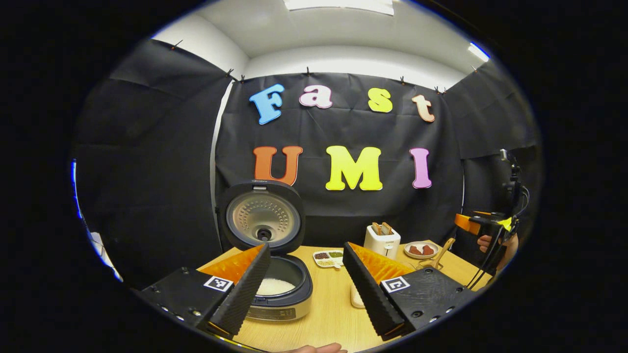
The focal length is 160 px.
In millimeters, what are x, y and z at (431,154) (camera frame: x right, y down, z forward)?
(736, -173, 769)

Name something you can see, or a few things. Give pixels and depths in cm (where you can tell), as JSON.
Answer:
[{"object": "seasoning dish", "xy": [328, 258], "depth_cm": 59.0}, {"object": "plate", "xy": [421, 250], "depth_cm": 53.8}, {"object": "toaster", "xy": [382, 241], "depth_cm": 48.6}, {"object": "cooker", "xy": [274, 289]}]

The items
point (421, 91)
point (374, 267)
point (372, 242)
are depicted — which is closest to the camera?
point (374, 267)

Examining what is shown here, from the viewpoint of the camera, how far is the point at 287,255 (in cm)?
39.5

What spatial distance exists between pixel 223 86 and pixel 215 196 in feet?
2.883

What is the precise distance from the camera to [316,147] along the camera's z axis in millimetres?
869

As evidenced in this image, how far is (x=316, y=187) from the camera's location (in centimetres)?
84.3

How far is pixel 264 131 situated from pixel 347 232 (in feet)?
2.725

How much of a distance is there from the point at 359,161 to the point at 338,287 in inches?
27.72

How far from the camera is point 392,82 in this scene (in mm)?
833

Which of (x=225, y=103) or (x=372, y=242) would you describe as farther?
(x=225, y=103)

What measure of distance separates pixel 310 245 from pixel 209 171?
2.562ft

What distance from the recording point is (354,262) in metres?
0.107

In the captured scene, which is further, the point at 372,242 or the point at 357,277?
the point at 372,242

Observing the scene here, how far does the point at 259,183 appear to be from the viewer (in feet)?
1.050

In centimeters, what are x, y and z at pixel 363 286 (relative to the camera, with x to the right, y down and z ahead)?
(3.4, 8.3, 7.7)

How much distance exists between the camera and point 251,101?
0.906 metres

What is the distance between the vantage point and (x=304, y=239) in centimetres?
80.6
